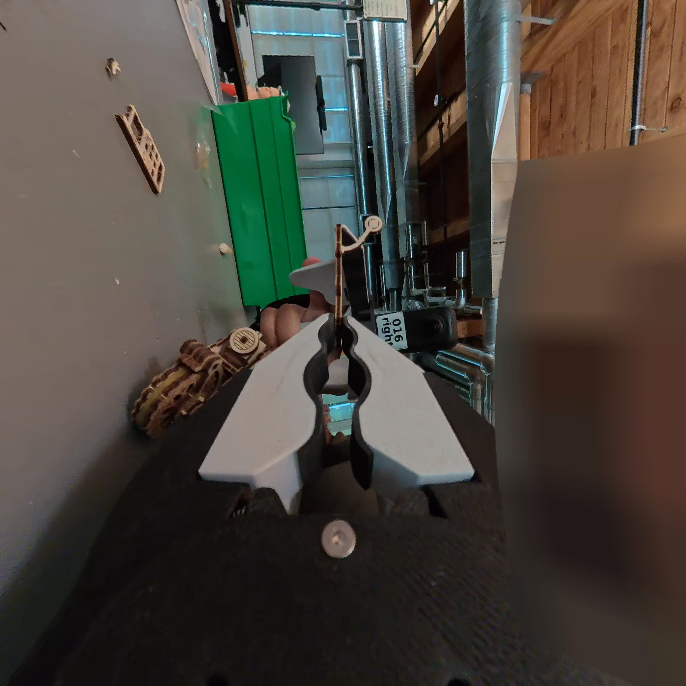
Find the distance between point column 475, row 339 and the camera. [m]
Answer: Roughly 3.373 m.
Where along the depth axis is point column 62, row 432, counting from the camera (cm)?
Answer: Roughly 8.0 cm.
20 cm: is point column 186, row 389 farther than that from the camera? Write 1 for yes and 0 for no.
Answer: 0
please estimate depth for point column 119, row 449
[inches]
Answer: Roughly 4.1 in.
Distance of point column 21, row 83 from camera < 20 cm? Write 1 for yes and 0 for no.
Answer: 1
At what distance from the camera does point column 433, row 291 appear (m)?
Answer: Roughly 4.142 m.
